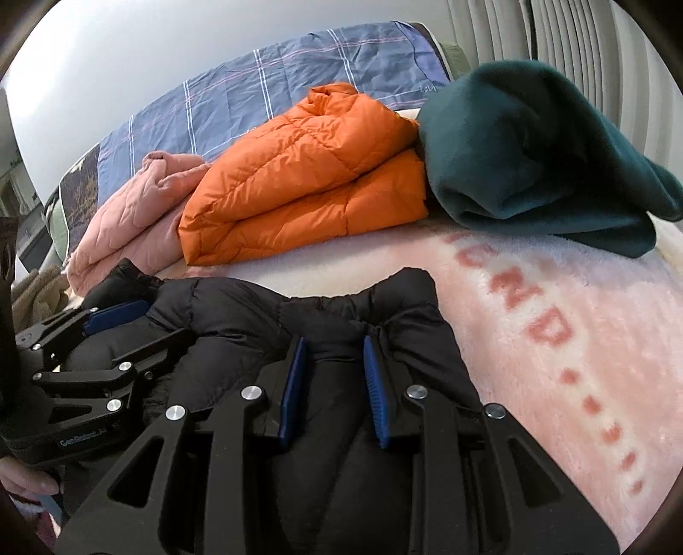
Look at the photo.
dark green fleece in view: Yes
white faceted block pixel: Not in the image
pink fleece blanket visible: Yes
